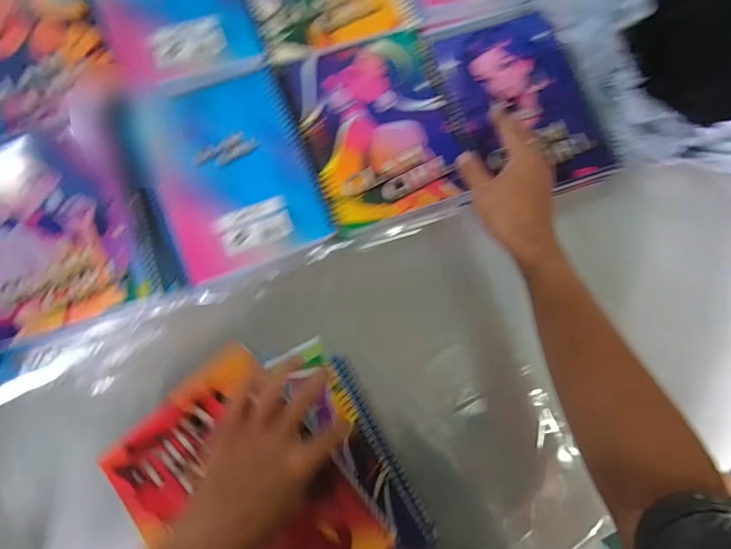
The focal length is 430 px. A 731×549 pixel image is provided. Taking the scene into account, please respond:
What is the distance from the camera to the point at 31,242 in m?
0.40

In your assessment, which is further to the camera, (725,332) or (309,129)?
(725,332)

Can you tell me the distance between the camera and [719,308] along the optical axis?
0.49 metres

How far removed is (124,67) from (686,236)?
24.84 inches

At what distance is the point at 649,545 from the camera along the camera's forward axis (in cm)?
24.2

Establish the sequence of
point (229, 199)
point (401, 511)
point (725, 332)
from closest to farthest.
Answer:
point (401, 511)
point (229, 199)
point (725, 332)

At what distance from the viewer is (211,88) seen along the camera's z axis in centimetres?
44.3

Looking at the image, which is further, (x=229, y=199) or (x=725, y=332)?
(x=725, y=332)

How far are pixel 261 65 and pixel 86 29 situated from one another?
179 mm

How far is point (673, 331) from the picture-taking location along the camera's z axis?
0.48m

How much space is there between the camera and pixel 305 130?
44.4cm

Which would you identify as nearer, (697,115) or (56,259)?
(56,259)

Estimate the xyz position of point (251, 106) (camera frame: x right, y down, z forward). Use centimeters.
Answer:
(-11.9, -17.6, 44.4)

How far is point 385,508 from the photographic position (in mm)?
389

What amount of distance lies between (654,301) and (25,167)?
67.9cm

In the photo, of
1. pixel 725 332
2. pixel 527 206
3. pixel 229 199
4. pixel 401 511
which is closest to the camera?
pixel 527 206

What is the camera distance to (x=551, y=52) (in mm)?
477

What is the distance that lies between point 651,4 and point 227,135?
1.490ft

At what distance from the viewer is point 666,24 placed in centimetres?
47.1

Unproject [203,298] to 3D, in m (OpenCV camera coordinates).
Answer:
(-0.159, 0.024, 0.416)

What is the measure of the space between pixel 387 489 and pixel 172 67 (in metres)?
0.47

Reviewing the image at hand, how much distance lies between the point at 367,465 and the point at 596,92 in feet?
1.51

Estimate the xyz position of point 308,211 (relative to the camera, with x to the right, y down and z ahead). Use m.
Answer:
(-0.057, -0.064, 0.432)
